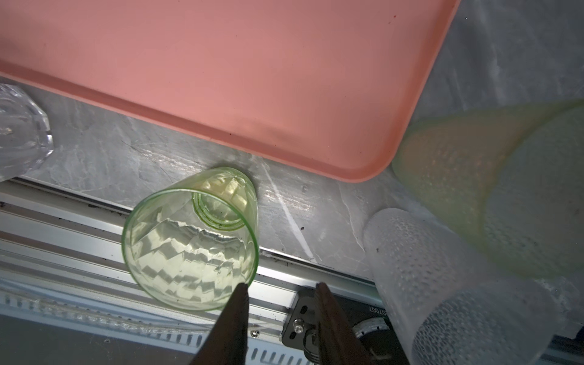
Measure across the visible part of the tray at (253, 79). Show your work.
True size: about 27.1 cm
Edges: (50, 91), (421, 91)
Size in pixels = 421 - 50 = 371 px
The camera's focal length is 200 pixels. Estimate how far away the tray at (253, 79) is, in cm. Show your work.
Distance from the camera = focal length * true size / size in pixels = 200 * 27.1 / 371 = 14.6 cm
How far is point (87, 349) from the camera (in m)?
0.23
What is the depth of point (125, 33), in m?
0.15
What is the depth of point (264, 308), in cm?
22.5
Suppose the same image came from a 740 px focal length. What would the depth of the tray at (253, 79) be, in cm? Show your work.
Distance from the camera = focal length * true size / size in pixels = 740 * 27.1 / 371 = 54.1 cm
